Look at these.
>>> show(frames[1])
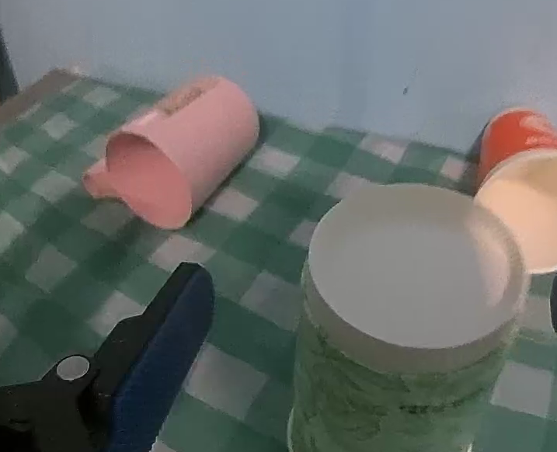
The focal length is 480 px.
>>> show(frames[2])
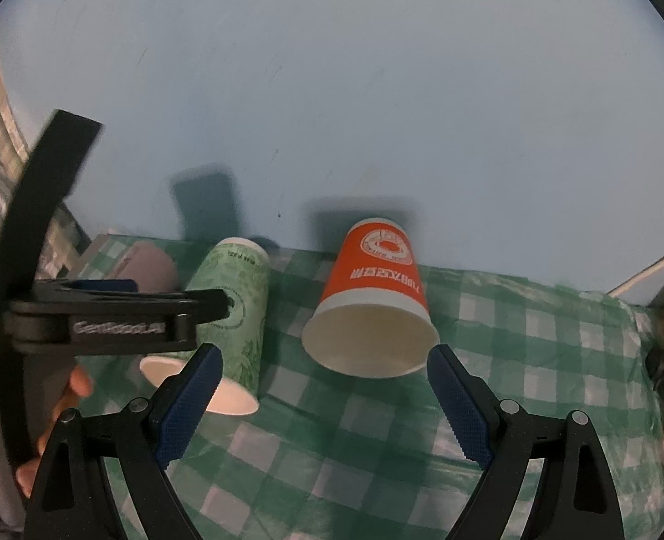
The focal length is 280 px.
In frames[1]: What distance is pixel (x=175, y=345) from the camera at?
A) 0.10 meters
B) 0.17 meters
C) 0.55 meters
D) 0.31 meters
A) 0.10 meters
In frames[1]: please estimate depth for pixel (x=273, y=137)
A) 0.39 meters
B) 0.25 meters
A) 0.39 meters
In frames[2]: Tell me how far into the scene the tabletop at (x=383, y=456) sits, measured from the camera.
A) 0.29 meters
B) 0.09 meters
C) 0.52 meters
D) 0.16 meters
D) 0.16 meters
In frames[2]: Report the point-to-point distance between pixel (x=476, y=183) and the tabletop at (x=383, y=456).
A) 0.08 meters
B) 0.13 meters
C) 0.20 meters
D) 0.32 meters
C) 0.20 meters
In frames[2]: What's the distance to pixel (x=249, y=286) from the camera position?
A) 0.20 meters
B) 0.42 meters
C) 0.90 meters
A) 0.20 meters
